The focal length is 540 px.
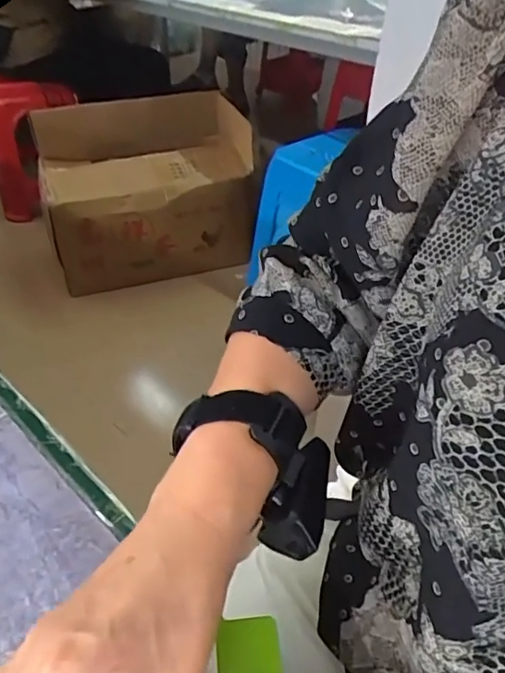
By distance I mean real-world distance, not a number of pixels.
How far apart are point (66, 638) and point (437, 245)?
0.737 feet

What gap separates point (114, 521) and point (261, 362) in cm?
13.5

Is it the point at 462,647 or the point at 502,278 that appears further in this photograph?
the point at 462,647

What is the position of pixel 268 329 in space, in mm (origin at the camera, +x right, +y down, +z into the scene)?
(9, -4, 313)

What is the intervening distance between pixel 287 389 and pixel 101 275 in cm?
156.3

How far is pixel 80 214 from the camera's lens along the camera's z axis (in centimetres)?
160.6

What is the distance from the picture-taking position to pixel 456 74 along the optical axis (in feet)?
0.70

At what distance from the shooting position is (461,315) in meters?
0.21

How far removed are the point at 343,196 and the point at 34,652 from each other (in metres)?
0.26

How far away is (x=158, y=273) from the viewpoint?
71.78 inches

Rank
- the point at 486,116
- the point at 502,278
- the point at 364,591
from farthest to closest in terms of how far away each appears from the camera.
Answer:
the point at 364,591 > the point at 486,116 > the point at 502,278

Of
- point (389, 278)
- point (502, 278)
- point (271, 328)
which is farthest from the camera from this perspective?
point (271, 328)

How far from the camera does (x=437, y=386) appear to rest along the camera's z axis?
0.22 m

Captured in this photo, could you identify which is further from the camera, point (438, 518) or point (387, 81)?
point (387, 81)

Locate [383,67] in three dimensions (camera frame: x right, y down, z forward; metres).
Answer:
(0.166, -0.343, 0.686)

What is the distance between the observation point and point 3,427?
0.38m

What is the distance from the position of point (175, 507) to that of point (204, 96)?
182.4 centimetres

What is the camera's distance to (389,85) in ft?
2.36

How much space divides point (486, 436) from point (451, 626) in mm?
94

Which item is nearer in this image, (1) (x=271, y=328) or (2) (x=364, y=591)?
(1) (x=271, y=328)

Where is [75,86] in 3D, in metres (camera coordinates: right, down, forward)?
(-0.717, -1.013, 2.184)

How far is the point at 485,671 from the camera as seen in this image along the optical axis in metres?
0.23

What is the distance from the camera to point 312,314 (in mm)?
315
